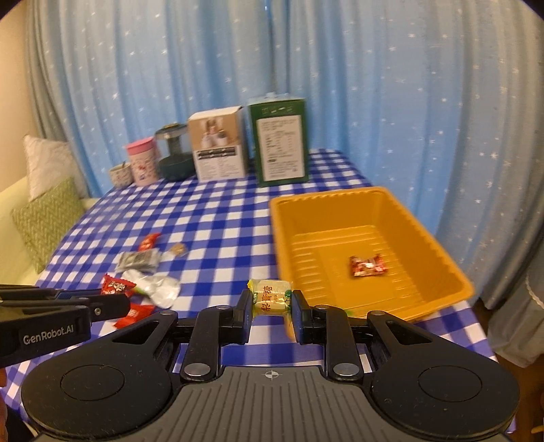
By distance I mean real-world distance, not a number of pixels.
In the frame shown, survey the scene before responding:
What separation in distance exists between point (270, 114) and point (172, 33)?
0.65m

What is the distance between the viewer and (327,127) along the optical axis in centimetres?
81.9

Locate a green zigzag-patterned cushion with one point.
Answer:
(44, 221)

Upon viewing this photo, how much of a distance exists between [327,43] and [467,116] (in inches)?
21.92

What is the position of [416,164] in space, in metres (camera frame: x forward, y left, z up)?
(0.805, -0.535, 0.263)

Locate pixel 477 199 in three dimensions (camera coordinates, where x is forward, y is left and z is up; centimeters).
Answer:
(75.1, -80.9, 14.3)

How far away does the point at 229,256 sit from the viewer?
0.42 metres

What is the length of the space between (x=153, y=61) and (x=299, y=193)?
82.4 cm

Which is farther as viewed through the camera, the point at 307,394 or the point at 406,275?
the point at 406,275

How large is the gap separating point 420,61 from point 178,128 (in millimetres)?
805

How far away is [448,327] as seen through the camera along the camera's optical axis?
0.826ft

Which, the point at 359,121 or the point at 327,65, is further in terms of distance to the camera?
the point at 359,121

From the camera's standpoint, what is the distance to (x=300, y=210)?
1.409 ft

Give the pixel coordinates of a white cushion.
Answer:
(44, 163)

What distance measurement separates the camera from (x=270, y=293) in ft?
0.46

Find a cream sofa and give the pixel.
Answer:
(12, 253)

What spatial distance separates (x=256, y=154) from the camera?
56.5 centimetres

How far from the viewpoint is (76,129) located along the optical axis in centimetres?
103.8

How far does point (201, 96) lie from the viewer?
0.84 metres

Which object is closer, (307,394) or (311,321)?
(307,394)
